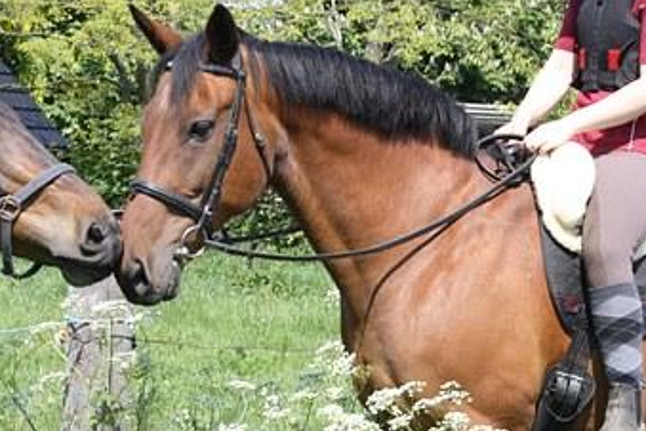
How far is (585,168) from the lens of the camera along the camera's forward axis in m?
5.00

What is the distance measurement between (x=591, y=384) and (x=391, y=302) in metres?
0.74

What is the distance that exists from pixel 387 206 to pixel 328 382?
652 millimetres

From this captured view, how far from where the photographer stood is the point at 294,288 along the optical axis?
18818 millimetres

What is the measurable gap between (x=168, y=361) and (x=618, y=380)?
26.1 feet

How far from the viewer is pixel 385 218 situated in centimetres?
511

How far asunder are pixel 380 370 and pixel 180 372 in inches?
275

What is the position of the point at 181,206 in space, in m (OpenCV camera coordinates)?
(-0.46, -0.03, 4.81)

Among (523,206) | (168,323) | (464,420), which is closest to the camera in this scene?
(464,420)

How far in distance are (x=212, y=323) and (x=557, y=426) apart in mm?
10378

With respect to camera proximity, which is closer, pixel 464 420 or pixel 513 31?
pixel 464 420

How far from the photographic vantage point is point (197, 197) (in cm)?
485

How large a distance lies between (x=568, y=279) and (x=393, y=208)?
661 millimetres

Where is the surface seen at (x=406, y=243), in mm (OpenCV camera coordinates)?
(293, 97, 5075)

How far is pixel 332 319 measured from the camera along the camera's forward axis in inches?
613

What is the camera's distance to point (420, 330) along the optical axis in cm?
493

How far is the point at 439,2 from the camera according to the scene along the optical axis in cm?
2860

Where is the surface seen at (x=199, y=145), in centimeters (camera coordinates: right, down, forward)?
(-41, -23, 485)

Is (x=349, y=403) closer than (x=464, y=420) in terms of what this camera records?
No

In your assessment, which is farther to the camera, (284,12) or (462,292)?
(284,12)

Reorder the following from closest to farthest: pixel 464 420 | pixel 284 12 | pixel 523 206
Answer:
pixel 464 420 < pixel 523 206 < pixel 284 12

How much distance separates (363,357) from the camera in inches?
199

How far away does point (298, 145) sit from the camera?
507 centimetres
